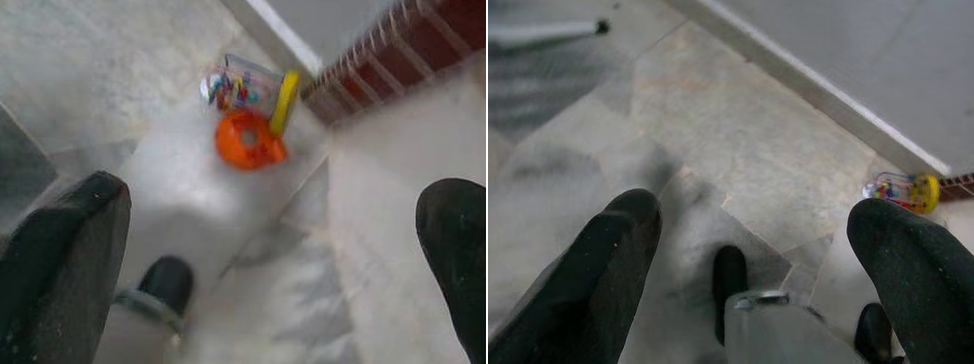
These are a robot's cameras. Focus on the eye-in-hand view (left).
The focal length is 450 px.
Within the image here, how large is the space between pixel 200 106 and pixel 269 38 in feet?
0.437

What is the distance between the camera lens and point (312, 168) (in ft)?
2.123

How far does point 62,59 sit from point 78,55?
24mm

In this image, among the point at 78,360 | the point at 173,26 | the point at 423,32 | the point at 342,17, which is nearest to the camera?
the point at 78,360

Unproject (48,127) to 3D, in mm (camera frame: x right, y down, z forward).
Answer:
(-269, -75, 619)

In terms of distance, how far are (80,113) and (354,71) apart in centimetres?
38.4

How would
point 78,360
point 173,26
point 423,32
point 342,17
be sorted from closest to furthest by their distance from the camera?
1. point 78,360
2. point 423,32
3. point 342,17
4. point 173,26

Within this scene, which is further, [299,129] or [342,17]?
[299,129]

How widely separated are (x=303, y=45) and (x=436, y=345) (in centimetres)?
46.6

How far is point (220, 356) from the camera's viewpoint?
0.644m

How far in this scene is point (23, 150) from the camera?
61.6 cm

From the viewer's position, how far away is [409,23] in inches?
12.16

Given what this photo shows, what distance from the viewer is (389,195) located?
65.6 cm

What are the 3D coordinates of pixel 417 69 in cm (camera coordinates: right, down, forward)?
(13.0, -8.4, 34.0)

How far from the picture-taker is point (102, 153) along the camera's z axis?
0.625 metres

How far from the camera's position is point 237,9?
1.967ft

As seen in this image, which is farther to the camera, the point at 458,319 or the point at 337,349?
the point at 337,349

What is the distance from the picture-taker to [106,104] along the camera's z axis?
624 millimetres

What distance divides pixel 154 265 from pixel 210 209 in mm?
109

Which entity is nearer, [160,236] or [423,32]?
[423,32]

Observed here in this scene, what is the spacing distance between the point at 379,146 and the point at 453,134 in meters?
0.110

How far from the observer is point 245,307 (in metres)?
0.645

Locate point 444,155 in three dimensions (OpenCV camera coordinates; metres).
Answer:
(0.288, -0.038, 0.658)
